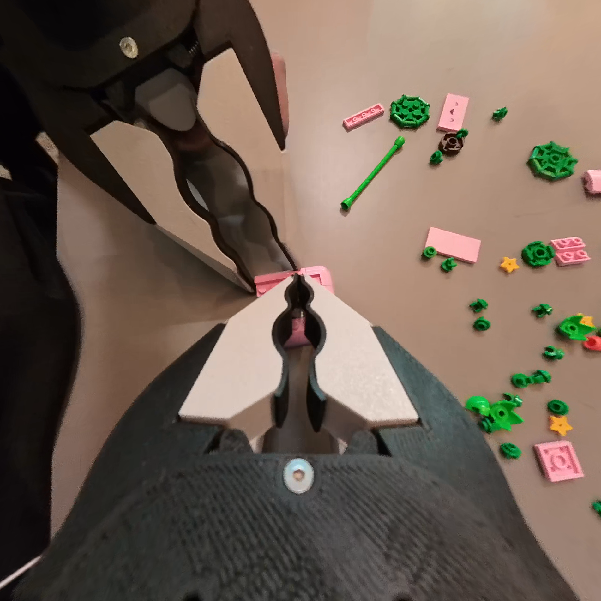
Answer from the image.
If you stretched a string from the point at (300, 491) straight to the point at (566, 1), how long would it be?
399 mm

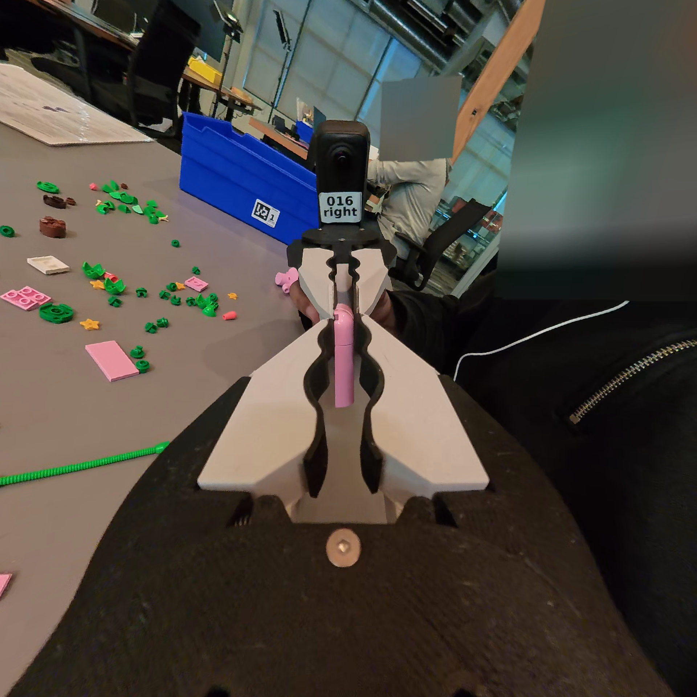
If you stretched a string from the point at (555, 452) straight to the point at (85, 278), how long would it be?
381 mm

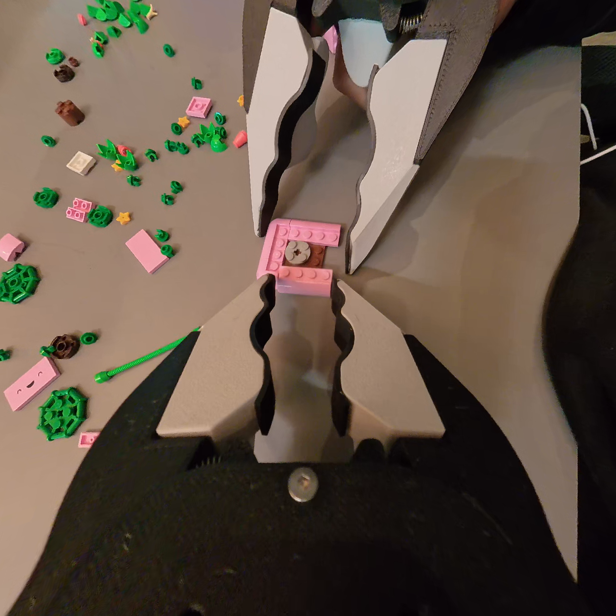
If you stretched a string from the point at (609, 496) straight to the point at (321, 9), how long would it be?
237 mm

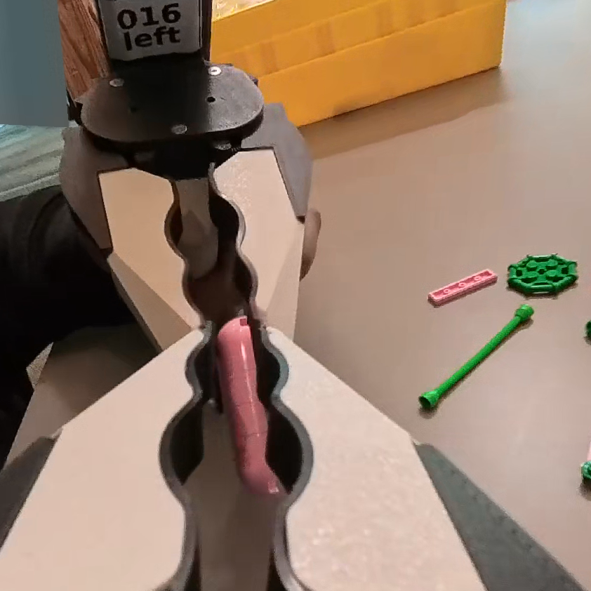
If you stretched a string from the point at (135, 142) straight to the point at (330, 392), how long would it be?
149 mm

